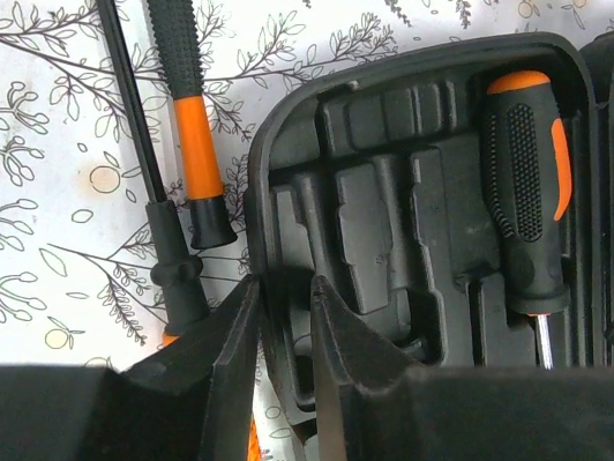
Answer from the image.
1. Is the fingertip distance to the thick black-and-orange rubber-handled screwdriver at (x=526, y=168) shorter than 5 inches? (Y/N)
Y
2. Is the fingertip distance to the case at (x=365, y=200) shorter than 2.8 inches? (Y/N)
Y
